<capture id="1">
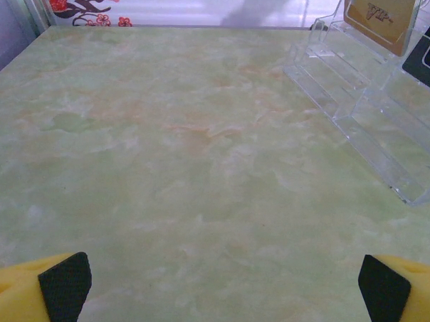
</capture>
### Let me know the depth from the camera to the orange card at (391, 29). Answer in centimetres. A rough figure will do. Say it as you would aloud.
twenty-four centimetres

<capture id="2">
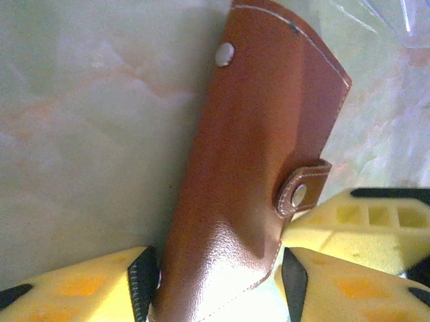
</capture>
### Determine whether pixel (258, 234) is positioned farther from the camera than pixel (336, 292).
yes

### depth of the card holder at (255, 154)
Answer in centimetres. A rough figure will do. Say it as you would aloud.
eight centimetres

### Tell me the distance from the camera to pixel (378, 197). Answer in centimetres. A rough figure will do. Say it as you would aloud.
twelve centimetres

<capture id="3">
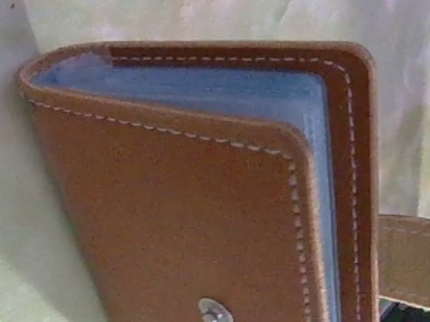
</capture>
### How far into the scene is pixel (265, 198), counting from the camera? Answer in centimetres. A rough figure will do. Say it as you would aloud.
nine centimetres

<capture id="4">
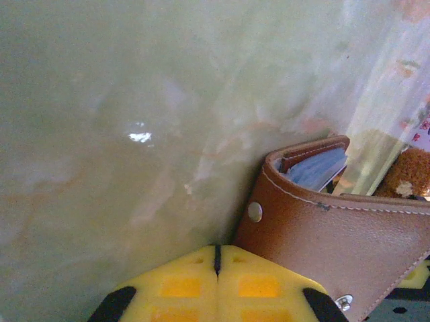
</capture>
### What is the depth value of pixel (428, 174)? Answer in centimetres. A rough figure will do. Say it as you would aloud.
forty-six centimetres

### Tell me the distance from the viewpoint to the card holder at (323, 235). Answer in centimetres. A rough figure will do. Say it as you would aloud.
eight centimetres

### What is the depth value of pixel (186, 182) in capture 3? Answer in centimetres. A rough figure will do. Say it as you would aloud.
ten centimetres

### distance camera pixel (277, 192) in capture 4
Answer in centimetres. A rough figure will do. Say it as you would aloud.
eight centimetres

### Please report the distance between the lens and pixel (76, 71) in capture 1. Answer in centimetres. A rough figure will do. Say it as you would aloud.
thirty-two centimetres

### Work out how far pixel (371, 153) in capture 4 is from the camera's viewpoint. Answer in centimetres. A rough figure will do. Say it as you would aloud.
twenty-five centimetres

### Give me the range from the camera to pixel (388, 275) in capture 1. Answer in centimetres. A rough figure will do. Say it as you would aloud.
eight centimetres

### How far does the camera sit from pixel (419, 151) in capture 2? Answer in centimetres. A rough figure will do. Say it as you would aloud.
twenty-eight centimetres

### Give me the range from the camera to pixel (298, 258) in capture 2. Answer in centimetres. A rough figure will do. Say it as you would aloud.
eight centimetres

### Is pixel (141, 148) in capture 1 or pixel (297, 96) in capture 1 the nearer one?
pixel (141, 148) in capture 1

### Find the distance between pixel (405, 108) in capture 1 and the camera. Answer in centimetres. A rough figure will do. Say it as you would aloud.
twenty-seven centimetres

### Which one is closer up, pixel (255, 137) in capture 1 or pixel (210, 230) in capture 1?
pixel (210, 230) in capture 1

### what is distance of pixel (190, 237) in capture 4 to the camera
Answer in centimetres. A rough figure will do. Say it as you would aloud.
eight centimetres

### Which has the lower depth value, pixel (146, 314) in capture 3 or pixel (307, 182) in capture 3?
pixel (307, 182) in capture 3

